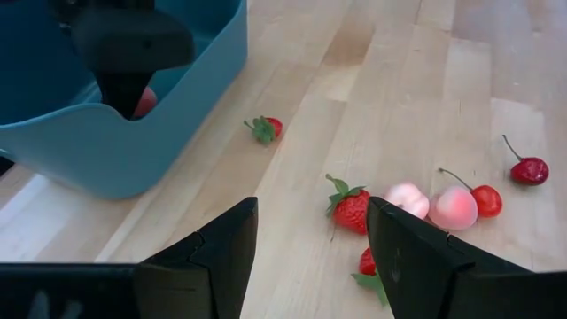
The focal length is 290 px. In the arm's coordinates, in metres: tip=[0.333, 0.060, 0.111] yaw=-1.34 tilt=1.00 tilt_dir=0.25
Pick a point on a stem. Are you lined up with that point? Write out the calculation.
Stem: at (511, 146)
Going straight down, the gripper lands at: (306, 290)
Offset right in the image ~ 0.198 m
Offset up in the image ~ 0.121 m
Image right, in the arm's axes = (cos(yaw), sin(yaw)) = (cos(-1.34), sin(-1.34)) = (0.229, -0.973)
Image up, in the arm's axes = (-sin(yaw), cos(yaw)) = (0.973, 0.229)
Move = offset right * image right + offset up * image up = 0.198 * (0.229, -0.973) + 0.121 * (0.973, 0.229) = (0.163, -0.165) m
New position = tip + move = (0.333, 0.060) + (0.163, -0.165) = (0.496, -0.105) m
Length of the move = sqrt(0.163**2 + (-0.165)**2) = 0.232 m
Lined up (within 0.02 m)? 0.232 >= 0.02, so no
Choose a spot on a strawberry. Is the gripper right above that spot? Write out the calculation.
Strawberry: at (351, 208)
Going straight down, the gripper lands at: (306, 290)
Offset right in the image ~ 0.034 m
Offset up in the image ~ 0.049 m
Image right, in the arm's axes = (cos(yaw), sin(yaw)) = (cos(-1.34), sin(-1.34)) = (0.229, -0.973)
Image up, in the arm's axes = (-sin(yaw), cos(yaw)) = (0.973, 0.229)
Move = offset right * image right + offset up * image up = 0.034 * (0.229, -0.973) + 0.049 * (0.973, 0.229) = (0.055, -0.022) m
New position = tip + move = (0.333, 0.060) + (0.055, -0.022) = (0.388, 0.038) m
Length of the move = sqrt(0.055**2 + (-0.022)**2) = 0.059 m
Lined up (within 0.02 m)? 0.059 >= 0.02, so no
